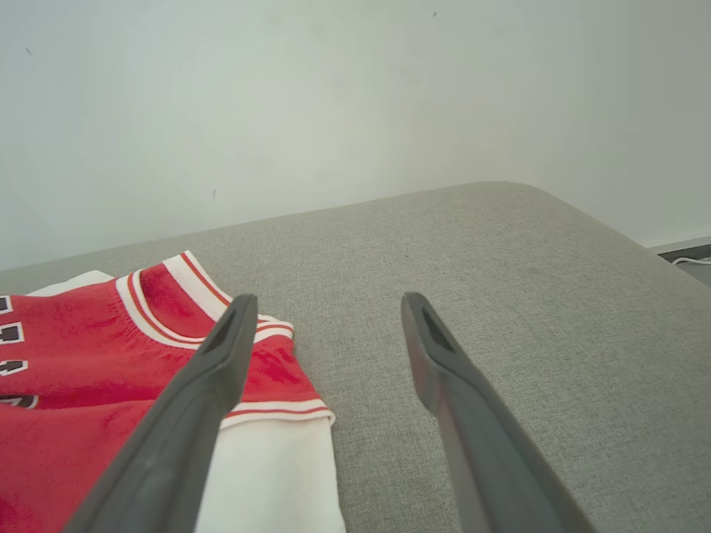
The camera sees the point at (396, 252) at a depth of 0.324 m.
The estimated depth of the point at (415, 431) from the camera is 0.188 m.
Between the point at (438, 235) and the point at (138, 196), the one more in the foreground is the point at (438, 235).
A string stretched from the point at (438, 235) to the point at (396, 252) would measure 0.049 m.
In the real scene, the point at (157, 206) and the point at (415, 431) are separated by 0.537 m, point to point.
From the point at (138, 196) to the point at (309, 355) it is 0.469 m.
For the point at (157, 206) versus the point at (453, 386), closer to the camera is the point at (453, 386).
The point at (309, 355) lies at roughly 0.233 m from the camera.
